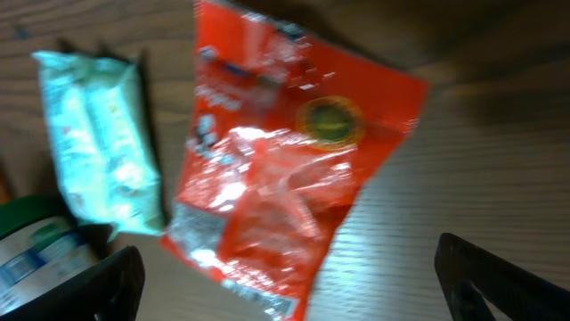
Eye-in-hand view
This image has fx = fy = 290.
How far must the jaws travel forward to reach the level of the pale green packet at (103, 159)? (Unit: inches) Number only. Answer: 4.2
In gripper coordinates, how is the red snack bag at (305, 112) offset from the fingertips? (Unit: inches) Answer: right: 0.4, then up: 1.4, then forward: 2.3
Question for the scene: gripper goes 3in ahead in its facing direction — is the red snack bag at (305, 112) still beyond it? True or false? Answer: false
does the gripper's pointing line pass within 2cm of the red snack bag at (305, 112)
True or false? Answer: false
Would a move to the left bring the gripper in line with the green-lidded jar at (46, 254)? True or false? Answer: true
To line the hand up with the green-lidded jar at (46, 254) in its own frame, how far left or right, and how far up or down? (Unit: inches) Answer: left: 7.0, then down: 3.3
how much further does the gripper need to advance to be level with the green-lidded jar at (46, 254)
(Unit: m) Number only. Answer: 0.094
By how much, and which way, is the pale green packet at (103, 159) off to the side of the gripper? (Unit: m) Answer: left: 0.123
